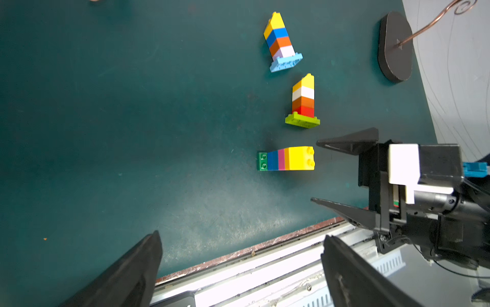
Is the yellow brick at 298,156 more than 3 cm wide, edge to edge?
Yes
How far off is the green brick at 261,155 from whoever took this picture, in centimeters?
31.7 cm
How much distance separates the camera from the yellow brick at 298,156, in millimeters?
253 mm
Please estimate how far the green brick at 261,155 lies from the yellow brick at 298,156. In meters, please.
0.080 m
